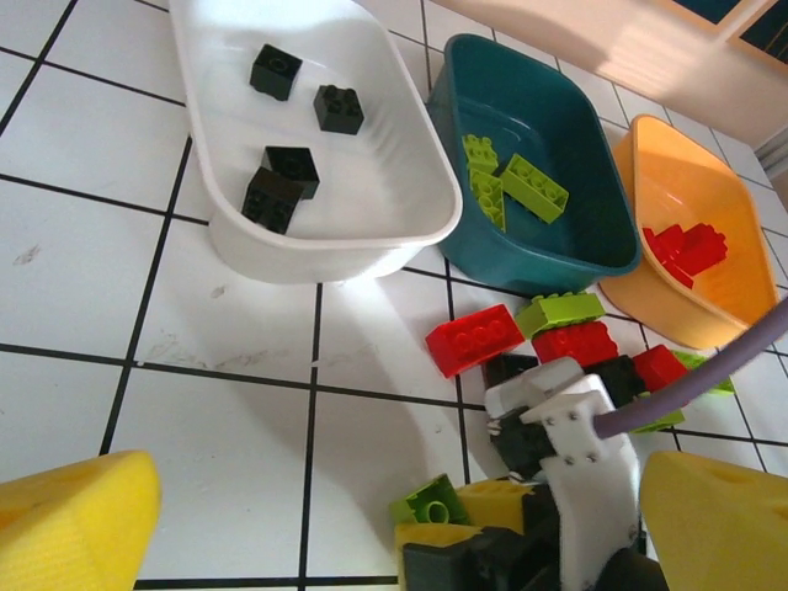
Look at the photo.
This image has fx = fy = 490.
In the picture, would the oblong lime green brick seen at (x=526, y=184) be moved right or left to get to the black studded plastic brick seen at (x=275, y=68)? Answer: left
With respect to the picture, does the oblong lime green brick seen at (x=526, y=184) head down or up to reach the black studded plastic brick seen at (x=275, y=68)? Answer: up
